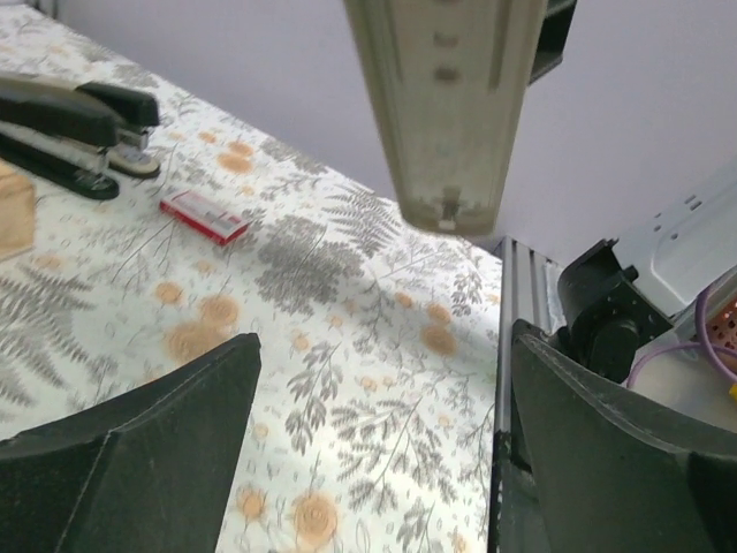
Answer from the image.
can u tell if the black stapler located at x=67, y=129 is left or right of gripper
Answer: Left, I think.
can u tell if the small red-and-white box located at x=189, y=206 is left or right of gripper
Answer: Left, I think.
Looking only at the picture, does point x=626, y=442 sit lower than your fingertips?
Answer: Yes.
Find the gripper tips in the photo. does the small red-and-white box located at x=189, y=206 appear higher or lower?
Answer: In the photo, the small red-and-white box located at x=189, y=206 appears higher than the gripper tips.
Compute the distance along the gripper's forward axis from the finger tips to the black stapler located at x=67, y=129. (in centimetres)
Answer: 26.3 cm or so.
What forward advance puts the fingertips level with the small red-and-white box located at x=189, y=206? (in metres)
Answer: Roughly 0.256 m.
